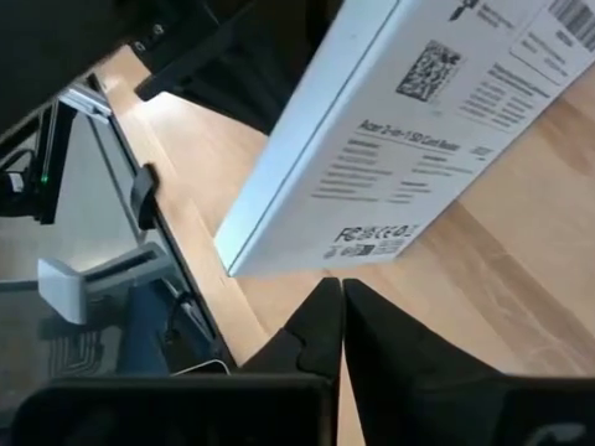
- Let me know the depth of the point at (365, 159).
- 10.7 centimetres
- Let me know the depth of the point at (17, 320).
- 101.4 centimetres
- Let me know the depth of the point at (445, 278).
- 15.9 centimetres
- Let me know the depth of the point at (524, 53).
- 10.3 centimetres
- Let me know the depth of the point at (212, 319).
- 29.0 centimetres
- Let me know the depth of the point at (98, 328).
- 119.4 centimetres
